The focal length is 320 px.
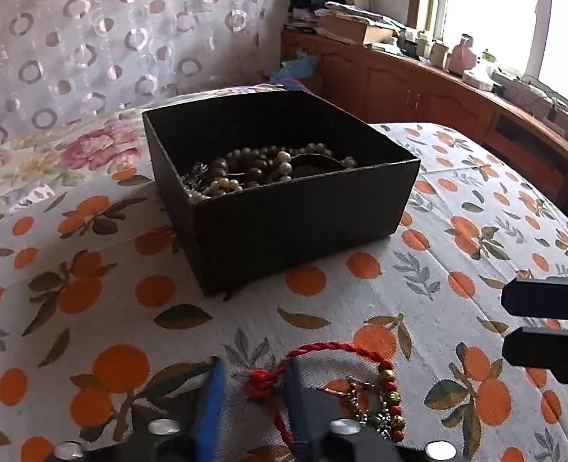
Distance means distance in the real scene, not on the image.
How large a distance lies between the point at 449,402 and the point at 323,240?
104mm

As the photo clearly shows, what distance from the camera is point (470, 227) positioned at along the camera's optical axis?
0.222 metres

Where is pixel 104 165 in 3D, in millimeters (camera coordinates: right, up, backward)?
(-493, 205, -779)

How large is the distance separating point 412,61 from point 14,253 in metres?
1.647

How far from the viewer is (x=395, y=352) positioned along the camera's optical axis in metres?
0.135

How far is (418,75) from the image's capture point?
1.260 metres

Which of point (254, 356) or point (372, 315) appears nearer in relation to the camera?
point (254, 356)

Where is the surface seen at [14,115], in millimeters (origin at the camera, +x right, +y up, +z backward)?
(-1520, 779, -1264)

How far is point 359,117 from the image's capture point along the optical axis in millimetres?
1679

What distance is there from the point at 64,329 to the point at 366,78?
174.7 centimetres

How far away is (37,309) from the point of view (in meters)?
0.132

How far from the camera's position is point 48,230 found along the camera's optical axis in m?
0.181

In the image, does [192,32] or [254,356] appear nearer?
[254,356]

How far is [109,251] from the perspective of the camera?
16.9 centimetres

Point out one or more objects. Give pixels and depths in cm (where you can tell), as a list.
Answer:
- coloured beads (392, 401): 11.2 cm
- bed (461, 226): 22.1 cm
- red cord bracelet (332, 350)

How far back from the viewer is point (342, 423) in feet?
0.237

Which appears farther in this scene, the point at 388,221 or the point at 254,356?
the point at 388,221

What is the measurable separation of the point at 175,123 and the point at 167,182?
0.223 ft
